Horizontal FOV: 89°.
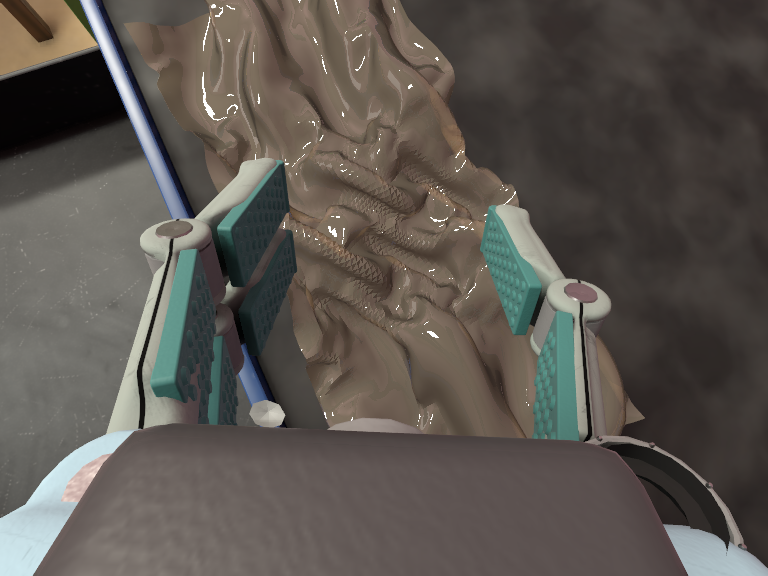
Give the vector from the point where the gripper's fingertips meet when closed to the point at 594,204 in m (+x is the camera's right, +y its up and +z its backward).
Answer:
(0.125, 0.035, -0.104)

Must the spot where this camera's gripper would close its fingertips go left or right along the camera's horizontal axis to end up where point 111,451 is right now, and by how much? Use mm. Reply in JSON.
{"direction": "left", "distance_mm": 33}

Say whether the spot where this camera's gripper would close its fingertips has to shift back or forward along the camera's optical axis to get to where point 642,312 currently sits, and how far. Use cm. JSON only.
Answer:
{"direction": "forward", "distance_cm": 9.2}

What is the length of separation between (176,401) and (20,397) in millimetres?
329

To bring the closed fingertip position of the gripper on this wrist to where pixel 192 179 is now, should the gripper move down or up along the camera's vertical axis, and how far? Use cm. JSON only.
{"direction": "up", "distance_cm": 4.5}

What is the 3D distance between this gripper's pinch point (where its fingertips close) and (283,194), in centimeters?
3.8

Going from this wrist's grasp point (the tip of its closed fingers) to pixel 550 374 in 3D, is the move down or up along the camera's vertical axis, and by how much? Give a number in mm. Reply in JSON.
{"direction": "down", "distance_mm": 32}

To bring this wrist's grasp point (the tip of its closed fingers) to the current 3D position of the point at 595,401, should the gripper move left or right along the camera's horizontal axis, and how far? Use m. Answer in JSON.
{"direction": "right", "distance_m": 0.040}

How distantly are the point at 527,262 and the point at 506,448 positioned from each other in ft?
0.308

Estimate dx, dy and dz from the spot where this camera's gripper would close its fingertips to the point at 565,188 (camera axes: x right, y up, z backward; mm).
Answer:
(108, 45, -104)

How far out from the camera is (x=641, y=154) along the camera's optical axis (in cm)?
24.6

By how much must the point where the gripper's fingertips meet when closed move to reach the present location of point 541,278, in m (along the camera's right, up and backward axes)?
(0.042, -0.012, 0.025)

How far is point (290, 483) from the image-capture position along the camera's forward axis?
0.068 ft

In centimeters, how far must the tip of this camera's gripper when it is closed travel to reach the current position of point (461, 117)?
14.7

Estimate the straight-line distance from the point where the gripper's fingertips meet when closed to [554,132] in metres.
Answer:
0.173

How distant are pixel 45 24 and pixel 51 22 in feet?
0.133

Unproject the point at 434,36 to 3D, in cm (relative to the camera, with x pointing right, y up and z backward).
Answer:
(3.2, 16.0, -25.0)

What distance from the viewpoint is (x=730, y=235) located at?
0.239 metres

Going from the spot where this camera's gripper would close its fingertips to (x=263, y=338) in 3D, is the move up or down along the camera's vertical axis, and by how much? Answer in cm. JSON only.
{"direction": "down", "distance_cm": 3.0}

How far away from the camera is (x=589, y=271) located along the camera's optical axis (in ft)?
0.743
